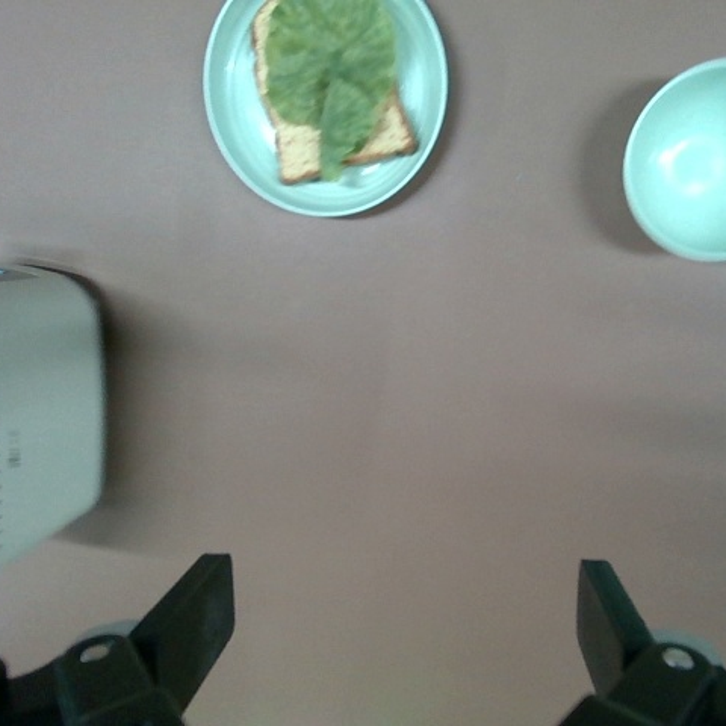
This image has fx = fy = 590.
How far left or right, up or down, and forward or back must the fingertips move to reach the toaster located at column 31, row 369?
Left: 0.322 m, up: 0.035 m and forward: 0.306 m.
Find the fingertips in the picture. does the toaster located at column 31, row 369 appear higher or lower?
Higher.
